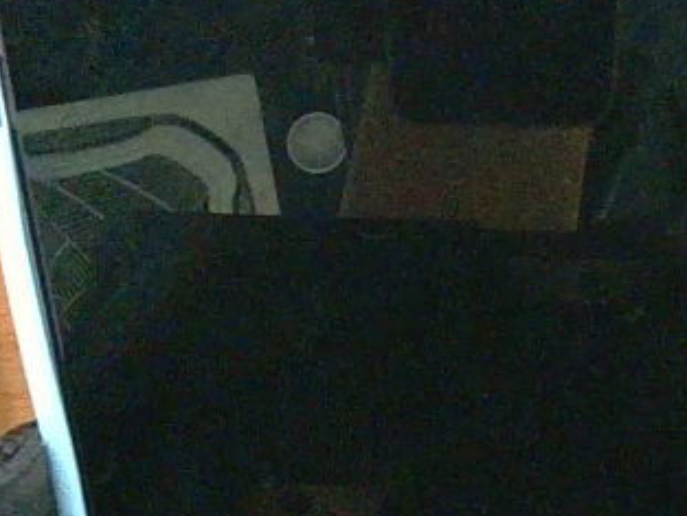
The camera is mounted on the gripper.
Does the gap between the lens and the point at x=644, y=332 exceed 3.5 cm? Answer yes or no. yes
Does the gap between the lens and the point at x=393, y=484 exceed 20 cm? Answer yes or no. no
Does the gap between the lens and the point at x=132, y=433 exceed 18 cm? Answer yes or no. no
Does the gap between the lens and the point at x=620, y=172 exceed 4 cm? Answer yes or no. yes
Does the gap between the lens and the point at x=181, y=374 exceed 20 cm? Answer yes or no. no
Does the gap between the lens and the point at x=372, y=330 exceed 16 cm? Answer yes or no. no
Looking at this photo, what's the depth of the point at x=644, y=453? ~8.4 cm
Q: distance between the point at x=132, y=433 and the point at x=393, y=484? ~2.7 cm
